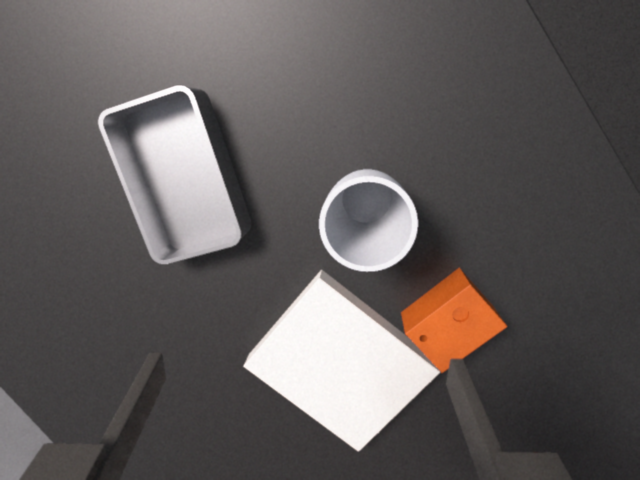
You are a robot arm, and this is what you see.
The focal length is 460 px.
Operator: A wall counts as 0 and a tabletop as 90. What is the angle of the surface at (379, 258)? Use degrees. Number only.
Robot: 1
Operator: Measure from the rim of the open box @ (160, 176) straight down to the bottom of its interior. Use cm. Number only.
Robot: 3
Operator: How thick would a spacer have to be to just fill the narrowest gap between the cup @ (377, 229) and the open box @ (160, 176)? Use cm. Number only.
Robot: 7
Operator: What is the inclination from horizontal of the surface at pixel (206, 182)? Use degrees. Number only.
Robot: 0
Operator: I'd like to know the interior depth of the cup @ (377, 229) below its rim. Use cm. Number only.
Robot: 9
